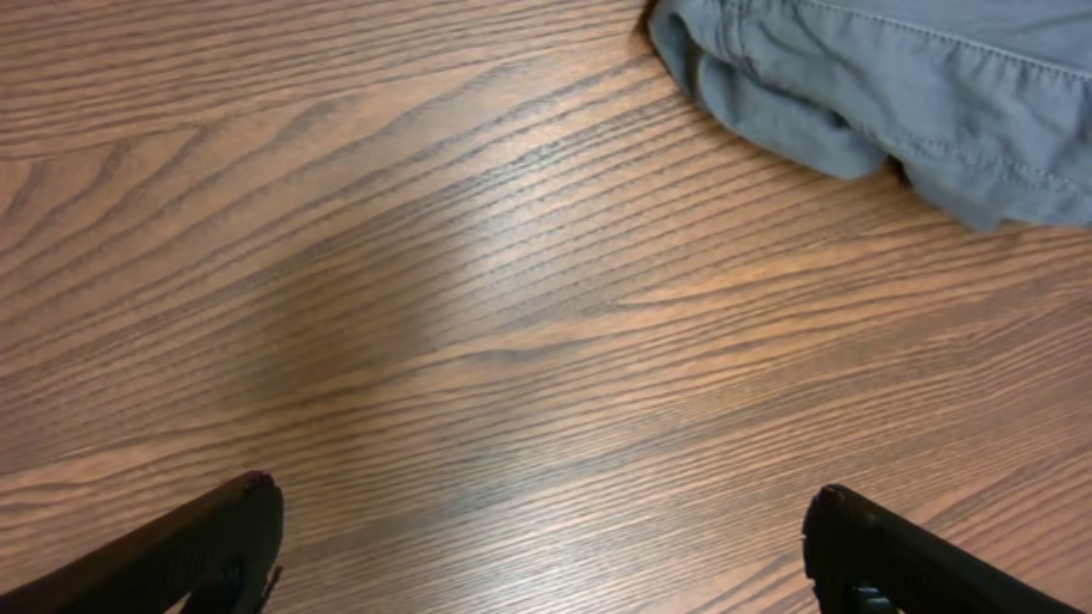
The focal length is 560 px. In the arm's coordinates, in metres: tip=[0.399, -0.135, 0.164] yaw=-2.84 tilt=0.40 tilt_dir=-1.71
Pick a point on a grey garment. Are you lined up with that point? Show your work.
Grey garment: pixel (942, 84)
Spot straight below the gripper: (482, 344)
Gap right in the picture ≈ 0.196 m
Gap up in the picture ≈ 0.119 m
Picture right, in the arm's axes = (cos(yaw), sin(yaw)) = (cos(-2.84), sin(-2.84)) = (-0.955, -0.297)
Picture up, in the arm's axes = (-sin(yaw), cos(yaw)) = (0.297, -0.955)
Move = gap right × picture right + gap up × picture up = 0.196 × (-0.955, -0.297) + 0.119 × (0.297, -0.955) = (-0.152, -0.172) m
New position = tip + move = (0.399, -0.135) + (-0.152, -0.172) = (0.247, -0.307) m
Distance to move = √((-0.152)² + (-0.172)²) = 0.230 m
Lined up (within 0.02 m)? 0.230 ≥ 0.02, so no
